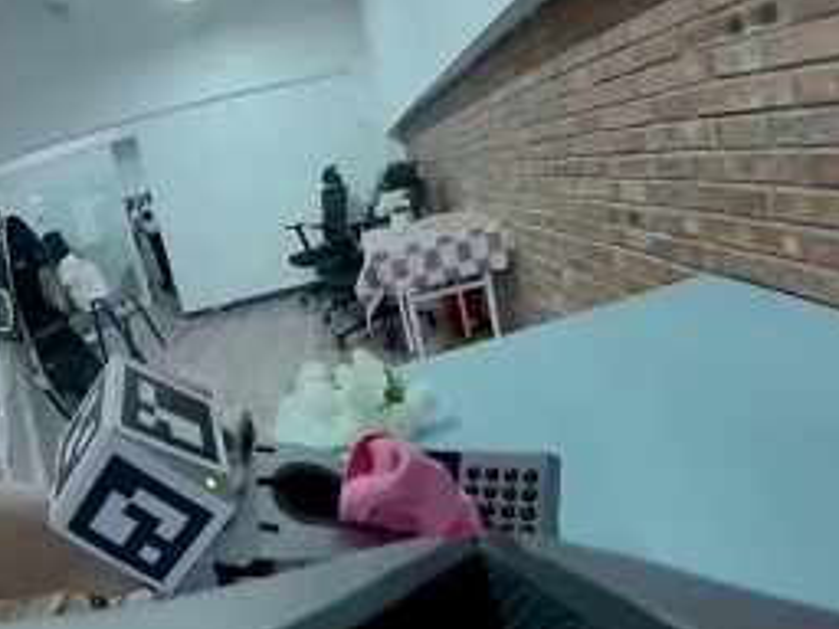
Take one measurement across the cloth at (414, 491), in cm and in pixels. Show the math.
Real size ≈ 7.8 cm
Edges: (347, 474), (477, 507)
Size in the image = √((477 − 347)² + (507 − 474)²) = 134 px
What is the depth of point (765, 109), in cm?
69.3
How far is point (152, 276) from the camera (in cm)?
467.4
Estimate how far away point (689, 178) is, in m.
0.92
